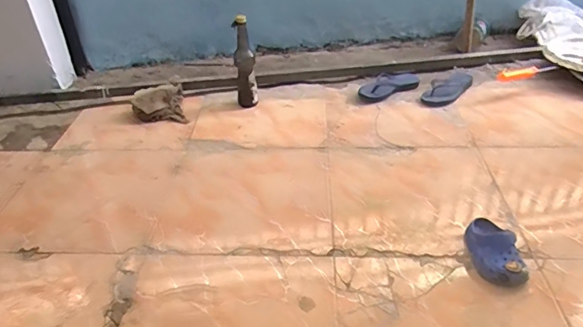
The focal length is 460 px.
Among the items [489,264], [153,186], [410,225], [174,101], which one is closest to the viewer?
[489,264]

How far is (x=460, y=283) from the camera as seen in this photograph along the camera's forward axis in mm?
899

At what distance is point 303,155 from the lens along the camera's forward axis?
1265 millimetres

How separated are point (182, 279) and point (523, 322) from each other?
64.3 cm

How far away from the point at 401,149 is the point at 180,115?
69.2 cm

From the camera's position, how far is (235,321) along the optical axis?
2.766 feet

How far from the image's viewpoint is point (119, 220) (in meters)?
1.091

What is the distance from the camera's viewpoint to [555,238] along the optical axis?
988 millimetres

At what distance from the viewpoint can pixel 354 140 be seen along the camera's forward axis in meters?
1.317

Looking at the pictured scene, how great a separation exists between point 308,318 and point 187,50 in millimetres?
1263

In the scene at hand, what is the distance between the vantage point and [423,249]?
0.971m

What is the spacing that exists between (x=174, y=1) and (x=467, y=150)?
114.1cm

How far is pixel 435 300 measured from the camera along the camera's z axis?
0.872 m

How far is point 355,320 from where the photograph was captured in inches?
33.20

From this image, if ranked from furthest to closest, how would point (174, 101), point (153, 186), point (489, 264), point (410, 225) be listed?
1. point (174, 101)
2. point (153, 186)
3. point (410, 225)
4. point (489, 264)

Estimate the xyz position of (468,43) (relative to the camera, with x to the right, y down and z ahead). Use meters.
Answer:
(0.634, -0.429, 1.683)

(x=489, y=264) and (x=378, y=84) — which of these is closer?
(x=489, y=264)

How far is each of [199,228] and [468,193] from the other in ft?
1.990

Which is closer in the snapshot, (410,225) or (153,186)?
(410,225)

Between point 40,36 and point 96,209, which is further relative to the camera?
point 40,36

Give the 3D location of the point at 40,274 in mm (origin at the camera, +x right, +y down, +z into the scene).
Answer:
(-527, 232, 945)

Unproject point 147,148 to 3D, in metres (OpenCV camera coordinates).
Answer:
(-0.421, -0.044, 1.335)

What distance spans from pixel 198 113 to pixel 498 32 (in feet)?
4.211
